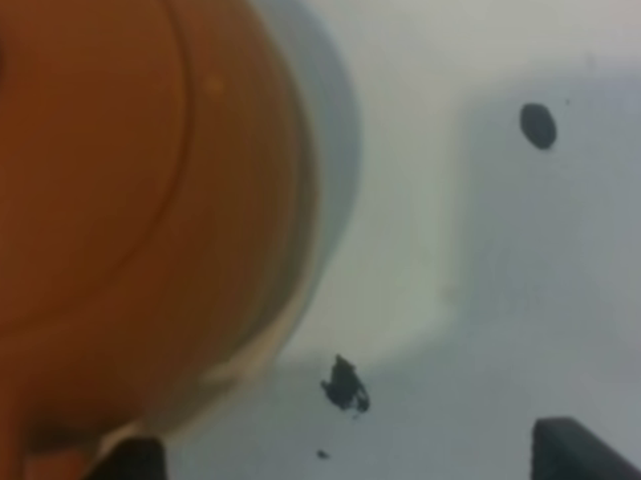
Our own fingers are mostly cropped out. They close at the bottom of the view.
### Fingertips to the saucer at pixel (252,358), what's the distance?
Roughly 4.1 centimetres.

